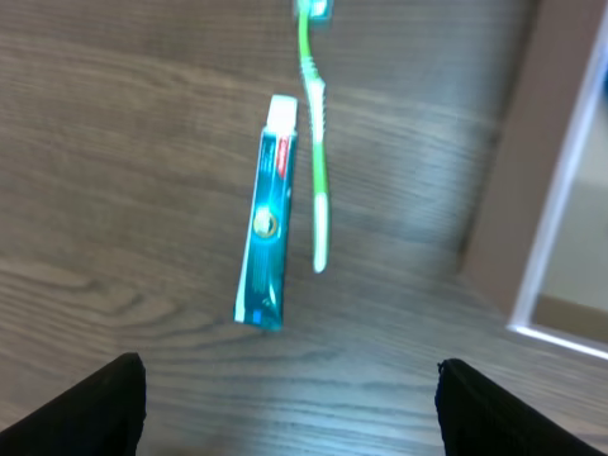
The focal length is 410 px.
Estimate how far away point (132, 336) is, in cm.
29.4
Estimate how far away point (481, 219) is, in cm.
23.5
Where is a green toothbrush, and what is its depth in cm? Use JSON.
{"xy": [314, 84], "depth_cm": 25.3}
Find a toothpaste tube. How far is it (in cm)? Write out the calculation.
Position in the image: (259, 303)
Edges: (257, 326), (275, 95)
Apparent size = √((275 − 257)² + (326 − 95)²) = 232 px
True size ≈ 14.6 cm
Depth = focal length × true size / apparent size = 410 × 14.6 / 232 = 25.8 cm
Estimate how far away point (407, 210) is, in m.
0.25
